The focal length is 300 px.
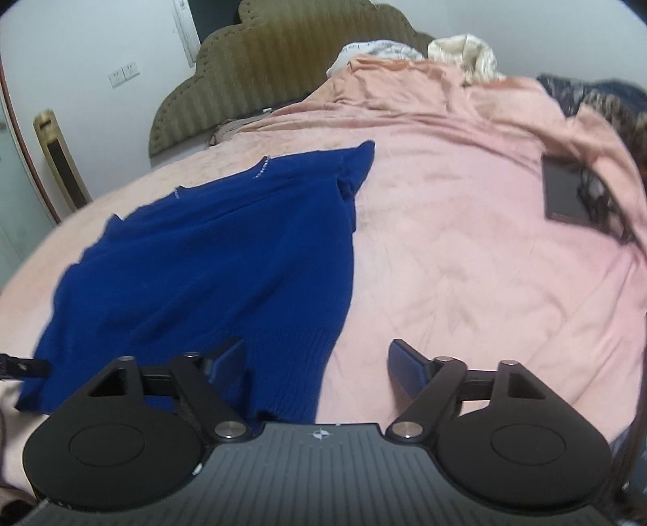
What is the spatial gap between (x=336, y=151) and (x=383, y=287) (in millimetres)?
295

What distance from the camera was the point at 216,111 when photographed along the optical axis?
4.593 ft

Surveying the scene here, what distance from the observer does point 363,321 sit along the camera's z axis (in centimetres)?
18.9

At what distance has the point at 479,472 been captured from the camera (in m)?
0.040

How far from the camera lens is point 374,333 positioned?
0.587 feet

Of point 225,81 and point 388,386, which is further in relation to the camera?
point 225,81

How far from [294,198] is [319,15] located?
1.707 meters

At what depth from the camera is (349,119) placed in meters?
0.541

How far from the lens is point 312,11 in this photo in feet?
4.098

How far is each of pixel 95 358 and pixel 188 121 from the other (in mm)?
1556

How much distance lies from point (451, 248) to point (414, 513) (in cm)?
21.1

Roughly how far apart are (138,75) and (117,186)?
0.645 meters

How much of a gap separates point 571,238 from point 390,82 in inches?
26.34

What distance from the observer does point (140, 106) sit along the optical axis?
123.8 cm

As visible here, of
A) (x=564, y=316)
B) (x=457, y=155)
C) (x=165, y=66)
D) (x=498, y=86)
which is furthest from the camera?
(x=165, y=66)

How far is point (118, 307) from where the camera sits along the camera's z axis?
260mm

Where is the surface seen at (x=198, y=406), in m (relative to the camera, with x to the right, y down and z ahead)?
(-0.029, 0.033, 0.064)

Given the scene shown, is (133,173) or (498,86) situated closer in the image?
(498,86)

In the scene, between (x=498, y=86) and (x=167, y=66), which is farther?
(x=167, y=66)

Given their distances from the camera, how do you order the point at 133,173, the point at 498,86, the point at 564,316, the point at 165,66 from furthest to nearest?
the point at 133,173, the point at 165,66, the point at 498,86, the point at 564,316

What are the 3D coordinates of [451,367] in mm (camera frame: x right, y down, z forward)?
(43, 32, 88)

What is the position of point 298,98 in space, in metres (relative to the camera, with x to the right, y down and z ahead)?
(-0.122, -0.987, 1.529)

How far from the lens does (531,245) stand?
200 mm
